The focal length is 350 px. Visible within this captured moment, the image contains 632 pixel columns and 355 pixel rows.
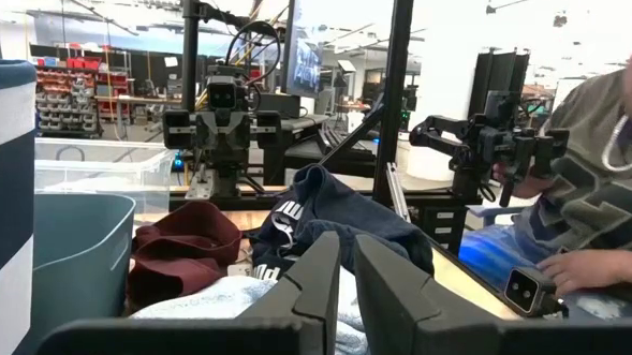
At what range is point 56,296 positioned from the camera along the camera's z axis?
265 mm

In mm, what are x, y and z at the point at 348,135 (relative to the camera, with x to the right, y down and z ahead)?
(74, -97, 810)

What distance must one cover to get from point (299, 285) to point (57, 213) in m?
0.456

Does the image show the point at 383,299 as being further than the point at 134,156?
No

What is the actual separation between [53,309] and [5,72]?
8.41 inches

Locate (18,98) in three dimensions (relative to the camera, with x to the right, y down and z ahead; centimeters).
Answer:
(-13.0, -3.5, 15.1)

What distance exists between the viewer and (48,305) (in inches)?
10.39

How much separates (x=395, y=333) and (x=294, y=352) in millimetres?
39

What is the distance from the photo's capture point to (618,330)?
3.5cm

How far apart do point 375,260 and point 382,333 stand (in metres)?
0.017

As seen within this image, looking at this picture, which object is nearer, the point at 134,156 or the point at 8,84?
the point at 8,84

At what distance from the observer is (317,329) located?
54 millimetres

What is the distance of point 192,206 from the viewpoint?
0.503 meters

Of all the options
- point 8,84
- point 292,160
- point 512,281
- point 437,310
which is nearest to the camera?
point 437,310

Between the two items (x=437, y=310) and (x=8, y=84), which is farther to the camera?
(x=8, y=84)

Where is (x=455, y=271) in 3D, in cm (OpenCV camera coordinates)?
(22.1, 15.0, 54.6)

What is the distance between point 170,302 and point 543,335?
35.1 centimetres

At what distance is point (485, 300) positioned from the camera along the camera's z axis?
1.550ft

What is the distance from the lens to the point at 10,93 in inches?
5.62

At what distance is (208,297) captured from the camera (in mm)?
342

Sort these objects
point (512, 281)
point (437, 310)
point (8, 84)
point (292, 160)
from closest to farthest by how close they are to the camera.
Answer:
point (437, 310)
point (8, 84)
point (512, 281)
point (292, 160)

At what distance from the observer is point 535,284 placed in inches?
16.56

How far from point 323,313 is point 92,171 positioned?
0.512m
